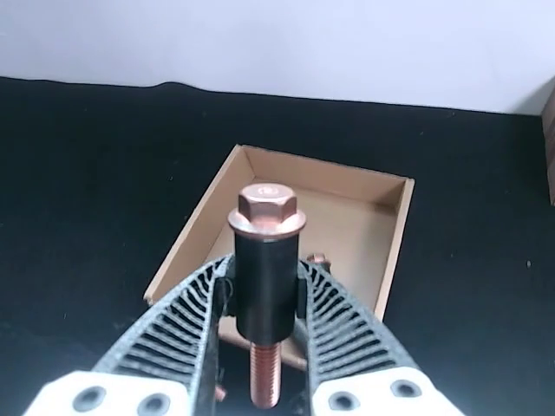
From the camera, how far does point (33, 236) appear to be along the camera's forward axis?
379 mm

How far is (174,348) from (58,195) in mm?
375

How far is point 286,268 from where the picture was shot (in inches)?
4.54

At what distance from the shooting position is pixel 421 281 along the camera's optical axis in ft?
0.976

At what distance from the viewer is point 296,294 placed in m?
0.122

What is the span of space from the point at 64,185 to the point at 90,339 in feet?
0.572

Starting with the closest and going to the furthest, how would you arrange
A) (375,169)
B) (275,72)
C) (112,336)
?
(112,336) < (375,169) < (275,72)

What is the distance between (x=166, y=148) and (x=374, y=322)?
360 millimetres

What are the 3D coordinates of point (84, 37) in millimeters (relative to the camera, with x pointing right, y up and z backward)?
(-216, 189, -452)

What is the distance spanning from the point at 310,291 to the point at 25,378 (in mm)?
307

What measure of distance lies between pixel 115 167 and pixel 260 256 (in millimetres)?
347

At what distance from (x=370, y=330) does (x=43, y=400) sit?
0.228 feet

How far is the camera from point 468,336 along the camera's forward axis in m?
0.270

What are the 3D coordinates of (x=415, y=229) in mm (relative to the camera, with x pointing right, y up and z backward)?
(116, -22, -322)

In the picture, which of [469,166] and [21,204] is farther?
[21,204]

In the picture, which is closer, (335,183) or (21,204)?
(335,183)

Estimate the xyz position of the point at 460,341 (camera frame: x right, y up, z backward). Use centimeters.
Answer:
(12.7, -9.5, -26.9)

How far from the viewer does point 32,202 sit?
1.329 feet

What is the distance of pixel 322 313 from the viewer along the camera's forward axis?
4.03 inches

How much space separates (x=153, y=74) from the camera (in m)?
0.466

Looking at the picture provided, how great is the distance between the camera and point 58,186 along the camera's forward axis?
0.411m

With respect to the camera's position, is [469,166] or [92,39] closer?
[469,166]

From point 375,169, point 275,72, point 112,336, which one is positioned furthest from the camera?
point 275,72
